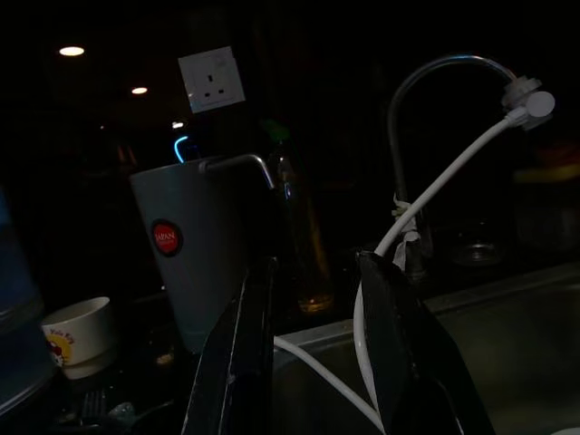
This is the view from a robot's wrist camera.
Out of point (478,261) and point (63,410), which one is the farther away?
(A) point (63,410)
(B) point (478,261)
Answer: B
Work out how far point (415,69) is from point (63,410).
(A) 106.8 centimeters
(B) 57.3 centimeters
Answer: B
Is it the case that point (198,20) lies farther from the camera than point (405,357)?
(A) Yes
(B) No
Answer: A
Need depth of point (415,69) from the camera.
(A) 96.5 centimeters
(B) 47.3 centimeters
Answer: B
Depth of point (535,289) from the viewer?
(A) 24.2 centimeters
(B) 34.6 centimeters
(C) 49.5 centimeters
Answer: C
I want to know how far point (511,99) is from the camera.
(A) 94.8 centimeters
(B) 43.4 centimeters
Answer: B
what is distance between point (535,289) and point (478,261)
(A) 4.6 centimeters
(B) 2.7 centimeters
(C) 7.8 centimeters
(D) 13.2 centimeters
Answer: C
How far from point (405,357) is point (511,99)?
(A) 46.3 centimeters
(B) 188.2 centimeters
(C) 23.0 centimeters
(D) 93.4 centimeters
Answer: A
